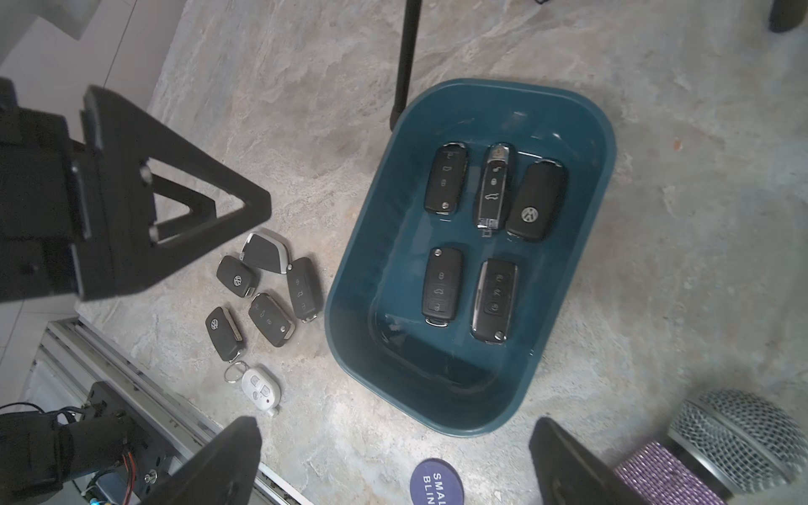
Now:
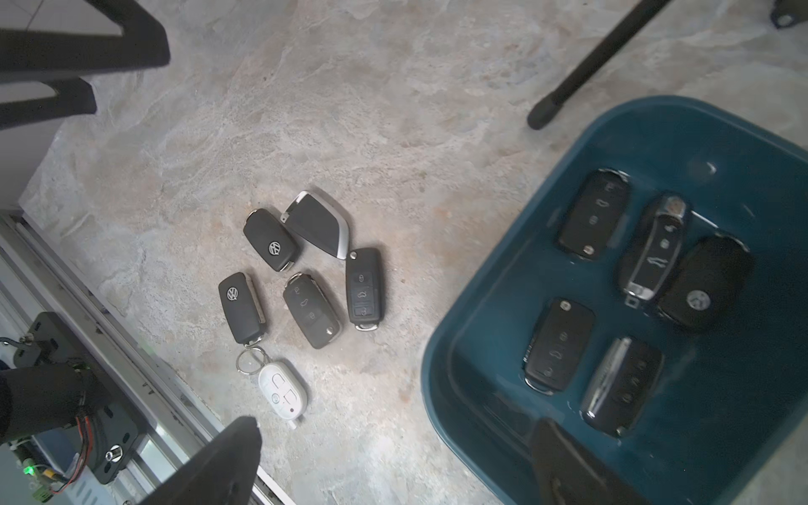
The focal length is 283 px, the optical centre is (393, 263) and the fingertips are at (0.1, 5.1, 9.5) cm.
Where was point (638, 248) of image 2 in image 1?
[479, 191]
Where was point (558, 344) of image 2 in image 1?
[438, 283]
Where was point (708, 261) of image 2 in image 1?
[531, 183]
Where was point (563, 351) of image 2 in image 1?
[443, 287]
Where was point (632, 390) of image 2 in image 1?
[496, 299]
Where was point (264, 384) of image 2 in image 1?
[246, 387]
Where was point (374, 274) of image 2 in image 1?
[306, 276]
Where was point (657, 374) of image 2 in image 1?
[515, 282]
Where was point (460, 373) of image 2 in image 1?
[379, 331]
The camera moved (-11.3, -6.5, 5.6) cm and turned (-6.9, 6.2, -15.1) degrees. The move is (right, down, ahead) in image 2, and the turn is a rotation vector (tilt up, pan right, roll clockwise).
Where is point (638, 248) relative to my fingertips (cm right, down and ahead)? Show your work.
Match in image 1: (479, 191)
Lens distortion: small
Without the rotation = (479, 191) rotated by (6.9, -6.2, 15.1) degrees = (469, 178)
Shift in x = 469 - 638 = -169 px
Pixels from centre = 469 - 393 = 76 px
Depth = (focal length × move right - pixels from centre × move ahead) / shift = (283 × (-11.3) - 76 × 5.6) / (-169) = (-3197.9 - 425.6) / (-169) = -3623.5 / (-169) = 21.4 cm
Right of the camera = (x - centre x) × depth / focal length = (638 - 393) × 21.4 / 283 = 18.5 cm
Down from the camera = (y - centre y) × depth / focal length = (248 - 263) × 21.4 / 283 = -1.1 cm
From the fingertips = (right, down, depth) - fingertips = (18.5, -1.1, 21.4) - (0.1, 5.1, 9.5) = (18.4, -6.2, 11.9) cm
Would closing now pinch that exact spot? no
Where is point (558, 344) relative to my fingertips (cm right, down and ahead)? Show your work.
Match in image 1: (438, 283)
Lens distortion: small
Without the rotation = (438, 283) rotated by (6.9, -6.2, 15.1) degrees = (405, 256)
Shift in x = 405 - 558 = -153 px
Pixels from centre = 405 - 393 = 12 px
Depth = (focal length × move right - pixels from centre × move ahead) / shift = (283 × (-11.3) - 12 × 5.6) / (-153) = (-3197.9 - 67.2) / (-153) = -3265.1 / (-153) = 21.3 cm
Right of the camera ≈ 12.4 cm
Down from the camera ≈ 5.7 cm
From the fingertips = (right, down, depth) - fingertips = (12.4, 5.7, 21.3) - (0.1, 5.1, 9.5) = (12.3, 0.6, 11.8) cm
Would closing now pinch that exact spot? no
